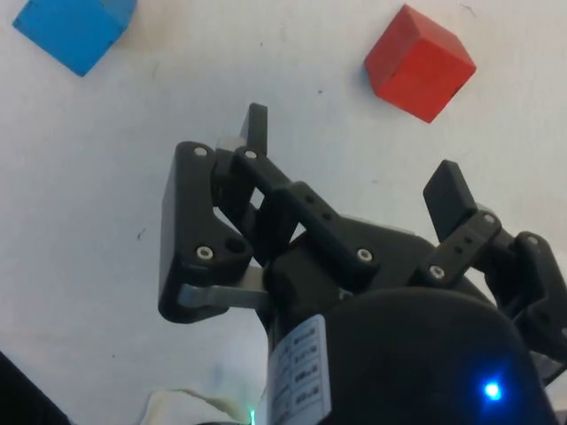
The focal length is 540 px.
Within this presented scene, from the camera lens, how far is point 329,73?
41.0 cm

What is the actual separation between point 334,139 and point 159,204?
16.9cm

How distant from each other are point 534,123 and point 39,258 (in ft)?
1.54

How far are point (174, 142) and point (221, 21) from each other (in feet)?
0.36

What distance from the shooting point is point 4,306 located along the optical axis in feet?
1.89

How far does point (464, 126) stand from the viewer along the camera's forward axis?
0.45 meters

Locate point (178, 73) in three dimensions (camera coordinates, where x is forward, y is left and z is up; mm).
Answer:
(404, 80, 111)

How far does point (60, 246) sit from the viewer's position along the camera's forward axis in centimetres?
52.1

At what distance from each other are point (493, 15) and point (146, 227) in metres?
0.34

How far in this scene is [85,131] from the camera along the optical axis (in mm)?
435

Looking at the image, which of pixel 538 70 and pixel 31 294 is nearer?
pixel 538 70

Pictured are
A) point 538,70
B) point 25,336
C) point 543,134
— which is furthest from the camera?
point 25,336

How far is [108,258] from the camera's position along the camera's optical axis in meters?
0.54

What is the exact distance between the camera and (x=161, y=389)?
70.1 cm

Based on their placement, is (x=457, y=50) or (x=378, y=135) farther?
(x=378, y=135)

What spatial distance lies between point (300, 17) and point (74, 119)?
0.632 ft

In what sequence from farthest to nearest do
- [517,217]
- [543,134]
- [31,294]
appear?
[31,294] > [517,217] > [543,134]

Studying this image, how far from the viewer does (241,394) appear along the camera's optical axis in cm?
68.5

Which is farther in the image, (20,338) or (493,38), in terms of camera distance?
(20,338)

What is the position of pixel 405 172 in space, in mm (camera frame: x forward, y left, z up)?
(477, -106, 44)

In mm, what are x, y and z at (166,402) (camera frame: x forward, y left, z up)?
(706, 155, -235)

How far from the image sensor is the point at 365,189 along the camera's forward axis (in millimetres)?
489

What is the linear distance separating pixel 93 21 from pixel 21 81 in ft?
0.37
